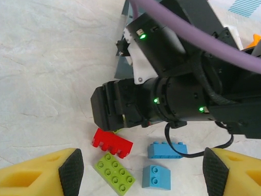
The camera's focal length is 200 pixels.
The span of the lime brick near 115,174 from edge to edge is 3.2 cm.
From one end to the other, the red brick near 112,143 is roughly 6.3 cm.
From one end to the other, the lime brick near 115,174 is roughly 6.4 cm.
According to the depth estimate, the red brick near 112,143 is 32.7 cm from the camera.
